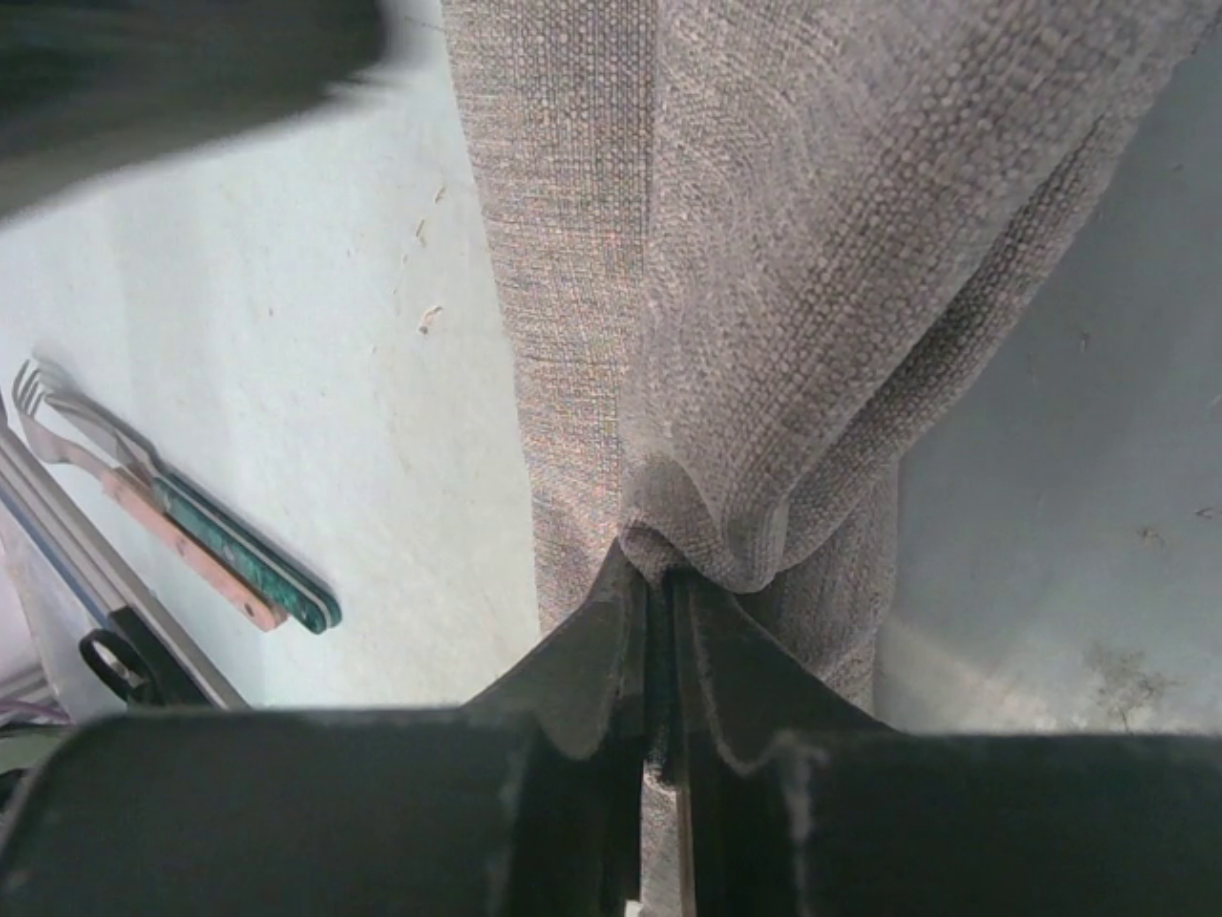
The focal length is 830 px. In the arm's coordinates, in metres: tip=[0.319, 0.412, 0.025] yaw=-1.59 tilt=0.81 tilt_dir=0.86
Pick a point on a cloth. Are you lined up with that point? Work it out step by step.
Cloth: pixel (791, 180)
Going straight down, the gripper lands at: (699, 529)
Gap right in the picture ≈ 0.033 m
Gap up in the picture ≈ 0.068 m
Picture right, in the arm's axes = (cos(yaw), sin(yaw)) = (cos(-1.59), sin(-1.59)) = (-0.019, -1.000)
Picture up, in the arm's axes = (-sin(yaw), cos(yaw)) = (1.000, -0.019)
Move = gap right * picture right + gap up * picture up = 0.033 * (-0.019, -1.000) + 0.068 * (1.000, -0.019) = (0.067, -0.034) m
New position = tip + move = (0.319, 0.412) + (0.067, -0.034) = (0.386, 0.378) m
Length of the move = sqrt(0.067^2 + (-0.034)^2) = 0.075 m
Lined up (within 0.02 m)? 0.075 >= 0.02, so no
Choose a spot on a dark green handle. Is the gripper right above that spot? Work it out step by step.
Dark green handle: pixel (210, 526)
Going straight down, the gripper lands at: (699, 529)
Gap right in the picture ≈ -0.214 m
Gap up in the picture ≈ -0.068 m
Picture right, in the arm's axes = (cos(yaw), sin(yaw)) = (cos(-1.59), sin(-1.59)) = (-0.019, -1.000)
Picture up, in the arm's axes = (-sin(yaw), cos(yaw)) = (1.000, -0.019)
Move = gap right * picture right + gap up * picture up = -0.214 * (-0.019, -1.000) + (-0.068) * (1.000, -0.019) = (-0.064, 0.215) m
New position = tip + move = (0.319, 0.412) + (-0.064, 0.215) = (0.255, 0.627) m
Length of the move = sqrt((-0.064)^2 + 0.215^2) = 0.224 m
Lined up (within 0.02 m)? 0.224 >= 0.02, so no
